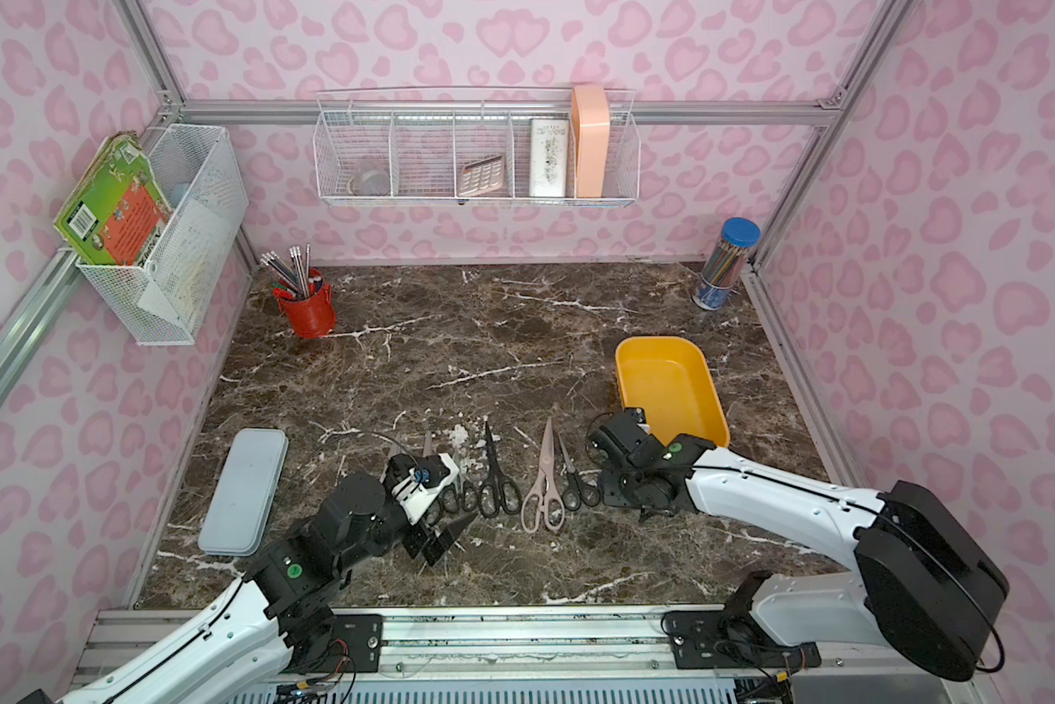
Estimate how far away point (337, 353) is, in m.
1.082
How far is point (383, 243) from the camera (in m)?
1.241
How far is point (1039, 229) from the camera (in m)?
0.660
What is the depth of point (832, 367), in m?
1.043
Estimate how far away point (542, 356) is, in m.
1.067
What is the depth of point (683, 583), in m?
0.800
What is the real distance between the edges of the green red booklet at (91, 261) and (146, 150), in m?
0.185
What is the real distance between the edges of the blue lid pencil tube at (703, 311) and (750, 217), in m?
0.217
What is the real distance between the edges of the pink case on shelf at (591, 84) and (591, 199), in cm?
18.7
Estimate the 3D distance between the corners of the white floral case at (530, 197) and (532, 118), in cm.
13.7
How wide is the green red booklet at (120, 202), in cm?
16.3
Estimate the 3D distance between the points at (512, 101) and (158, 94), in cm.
62.2
